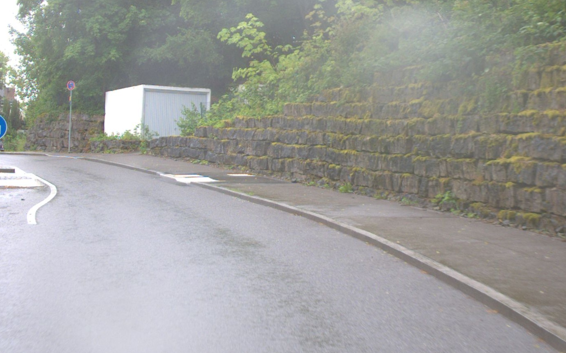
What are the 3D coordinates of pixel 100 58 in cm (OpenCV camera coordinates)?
(-812, -523, 6240)

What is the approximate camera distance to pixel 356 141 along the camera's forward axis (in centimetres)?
3127

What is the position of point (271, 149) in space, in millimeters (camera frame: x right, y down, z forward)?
(-328, -750, 38505)

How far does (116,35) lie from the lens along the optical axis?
68.3 meters

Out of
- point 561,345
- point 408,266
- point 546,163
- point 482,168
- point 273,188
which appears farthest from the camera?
point 273,188

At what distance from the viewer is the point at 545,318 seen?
428 inches

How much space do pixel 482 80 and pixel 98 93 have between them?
40.0 meters

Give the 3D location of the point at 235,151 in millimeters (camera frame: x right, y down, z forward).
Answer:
(-1456, -761, 42503)

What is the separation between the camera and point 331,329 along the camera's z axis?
11.1 meters

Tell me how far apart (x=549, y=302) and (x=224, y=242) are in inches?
293

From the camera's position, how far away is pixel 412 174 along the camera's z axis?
27.2m

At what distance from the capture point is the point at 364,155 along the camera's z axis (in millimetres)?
30365

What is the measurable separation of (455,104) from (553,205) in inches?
286

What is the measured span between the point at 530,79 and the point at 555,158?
302 cm

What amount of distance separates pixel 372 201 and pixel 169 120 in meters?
31.8

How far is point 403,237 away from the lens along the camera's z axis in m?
18.4

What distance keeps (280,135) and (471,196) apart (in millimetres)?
14866

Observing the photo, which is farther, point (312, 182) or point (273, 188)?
point (312, 182)

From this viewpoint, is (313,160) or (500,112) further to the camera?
(313,160)

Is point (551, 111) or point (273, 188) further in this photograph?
point (273, 188)

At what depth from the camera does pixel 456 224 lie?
2115 centimetres

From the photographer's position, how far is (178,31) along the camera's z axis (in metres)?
67.5

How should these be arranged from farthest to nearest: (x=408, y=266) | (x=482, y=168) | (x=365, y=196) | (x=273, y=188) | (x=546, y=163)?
(x=273, y=188), (x=365, y=196), (x=482, y=168), (x=546, y=163), (x=408, y=266)
